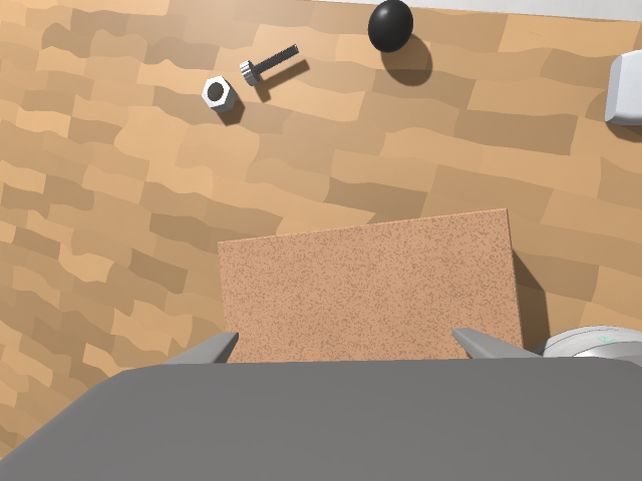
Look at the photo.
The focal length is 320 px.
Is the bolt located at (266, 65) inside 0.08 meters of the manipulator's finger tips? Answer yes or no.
no
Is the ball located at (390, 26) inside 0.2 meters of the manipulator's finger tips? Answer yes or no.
yes
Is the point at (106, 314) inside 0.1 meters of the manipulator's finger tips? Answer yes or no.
no
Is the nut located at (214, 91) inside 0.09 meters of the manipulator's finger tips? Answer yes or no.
no
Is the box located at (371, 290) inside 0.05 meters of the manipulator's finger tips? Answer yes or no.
yes
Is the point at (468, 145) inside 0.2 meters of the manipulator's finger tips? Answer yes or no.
yes
